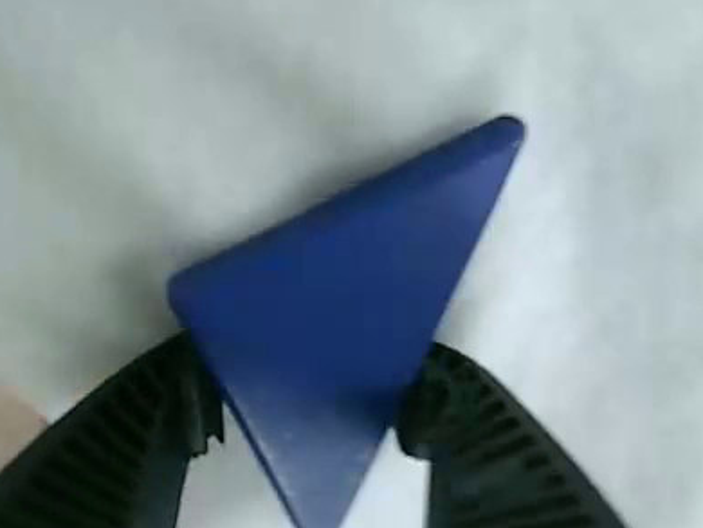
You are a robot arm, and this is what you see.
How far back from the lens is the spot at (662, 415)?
15 centimeters

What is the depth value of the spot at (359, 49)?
11 centimeters

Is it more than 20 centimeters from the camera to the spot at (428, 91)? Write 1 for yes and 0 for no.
0

